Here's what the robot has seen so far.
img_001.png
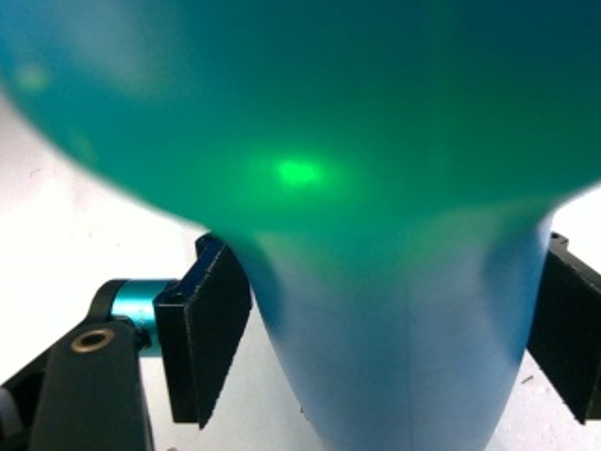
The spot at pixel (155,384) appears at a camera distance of 165 mm.
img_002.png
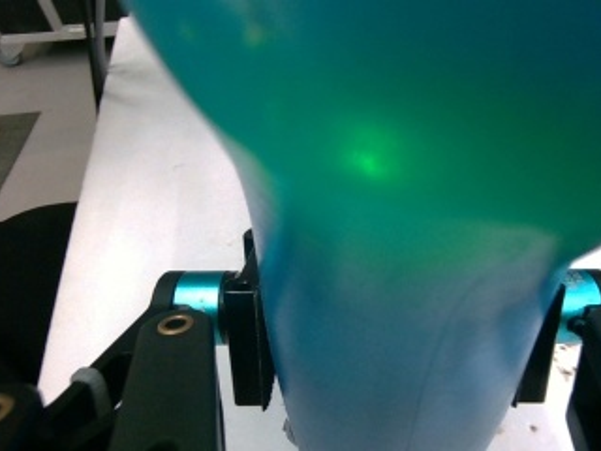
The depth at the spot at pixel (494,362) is 64 mm.
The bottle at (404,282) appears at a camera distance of 52 mm.
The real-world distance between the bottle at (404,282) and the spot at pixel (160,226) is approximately 217 mm.
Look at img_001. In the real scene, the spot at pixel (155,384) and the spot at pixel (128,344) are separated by 115 mm, point to point.
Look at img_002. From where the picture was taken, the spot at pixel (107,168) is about 288 mm away.
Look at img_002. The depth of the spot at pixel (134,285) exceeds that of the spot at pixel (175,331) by 150 mm.
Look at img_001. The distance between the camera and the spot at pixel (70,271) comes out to 211 mm.
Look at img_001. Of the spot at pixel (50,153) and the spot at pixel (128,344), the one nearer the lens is the spot at pixel (128,344).
